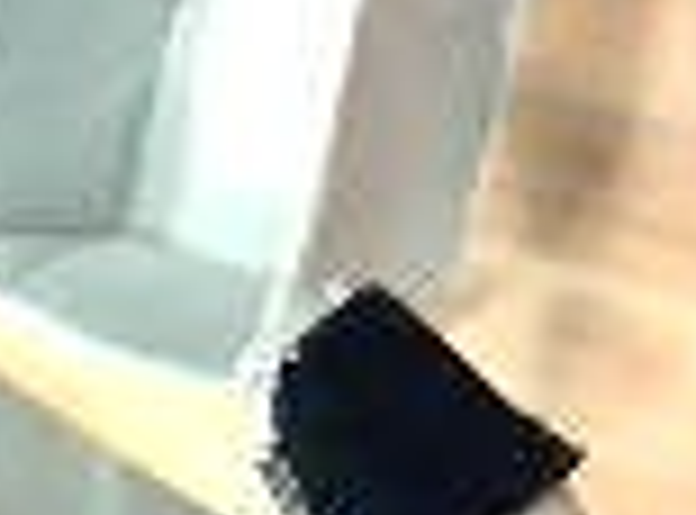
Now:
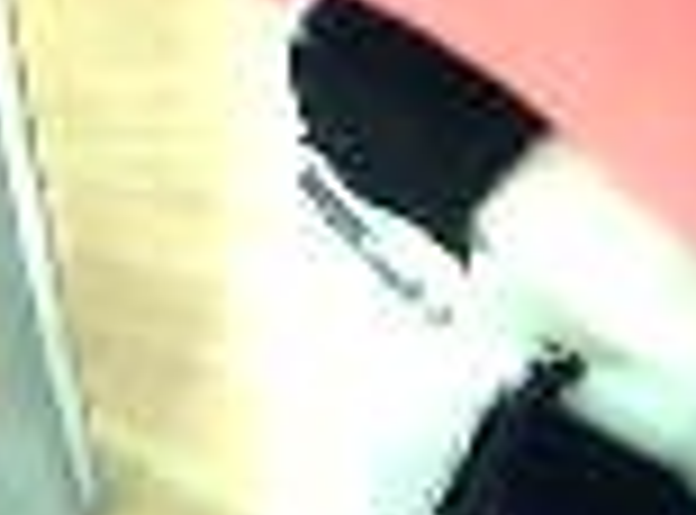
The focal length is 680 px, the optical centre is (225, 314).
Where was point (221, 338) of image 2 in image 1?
[614, 179]
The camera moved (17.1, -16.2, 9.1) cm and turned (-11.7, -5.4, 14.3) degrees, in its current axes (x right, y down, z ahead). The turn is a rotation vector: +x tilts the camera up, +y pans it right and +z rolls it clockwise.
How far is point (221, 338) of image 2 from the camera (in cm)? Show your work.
In image 1: (614, 179)
Lens distortion: too large to triangulate
Depth ≈ 14.7 cm
